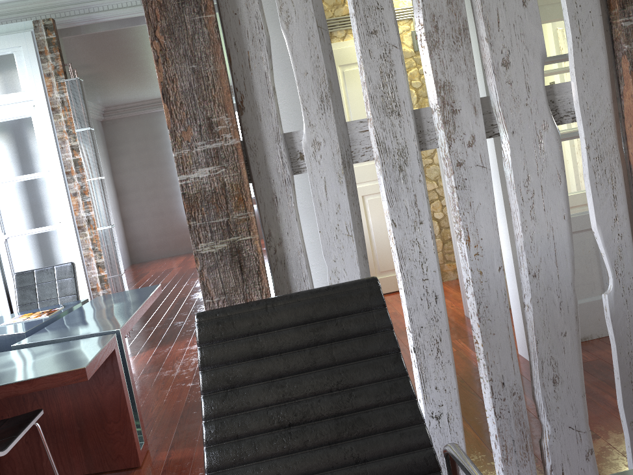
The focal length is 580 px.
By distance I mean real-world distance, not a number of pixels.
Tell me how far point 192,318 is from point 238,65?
14.8 ft

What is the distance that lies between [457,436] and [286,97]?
115cm

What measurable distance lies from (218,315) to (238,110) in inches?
22.9

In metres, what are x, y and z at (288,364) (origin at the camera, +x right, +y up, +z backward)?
(-0.06, -0.28, -1.27)

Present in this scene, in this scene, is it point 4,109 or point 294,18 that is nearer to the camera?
point 294,18

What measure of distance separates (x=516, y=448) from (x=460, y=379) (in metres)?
1.46

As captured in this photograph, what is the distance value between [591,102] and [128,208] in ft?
34.1

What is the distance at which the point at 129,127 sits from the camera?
1088cm

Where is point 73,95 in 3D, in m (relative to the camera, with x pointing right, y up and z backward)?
(-1.91, 1.12, -4.47)

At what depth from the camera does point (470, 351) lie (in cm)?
352

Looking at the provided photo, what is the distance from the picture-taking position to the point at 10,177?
4.88 m

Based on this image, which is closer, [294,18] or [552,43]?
[294,18]

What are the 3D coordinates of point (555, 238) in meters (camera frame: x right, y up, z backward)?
(0.69, 0.00, -1.67)

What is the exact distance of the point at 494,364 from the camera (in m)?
1.69

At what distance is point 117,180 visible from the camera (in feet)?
36.0

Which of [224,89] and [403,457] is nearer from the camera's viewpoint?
[403,457]

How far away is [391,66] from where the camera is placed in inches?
61.7

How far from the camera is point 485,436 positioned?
8.33 ft

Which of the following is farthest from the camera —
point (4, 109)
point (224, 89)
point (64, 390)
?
point (4, 109)

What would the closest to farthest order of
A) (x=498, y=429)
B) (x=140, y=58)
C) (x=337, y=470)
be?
1. (x=337, y=470)
2. (x=498, y=429)
3. (x=140, y=58)

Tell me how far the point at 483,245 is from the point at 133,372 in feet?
11.4

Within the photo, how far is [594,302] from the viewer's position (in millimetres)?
3322

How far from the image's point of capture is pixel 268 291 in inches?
61.5
